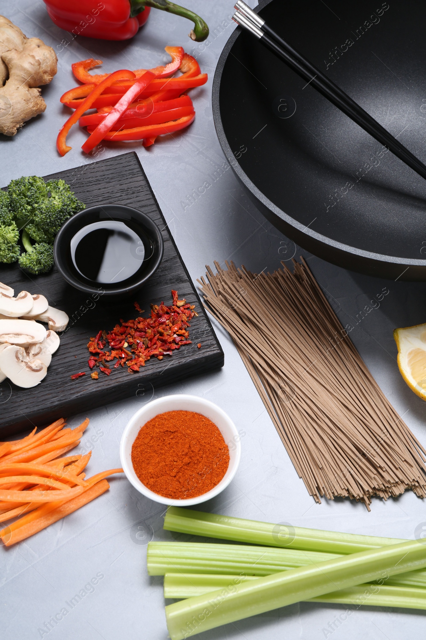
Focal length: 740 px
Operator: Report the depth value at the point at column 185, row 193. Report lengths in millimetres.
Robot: 619 mm.
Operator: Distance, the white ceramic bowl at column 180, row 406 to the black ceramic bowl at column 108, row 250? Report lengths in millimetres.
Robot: 124 mm.
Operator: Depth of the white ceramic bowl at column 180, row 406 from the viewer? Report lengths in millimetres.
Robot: 517 mm.
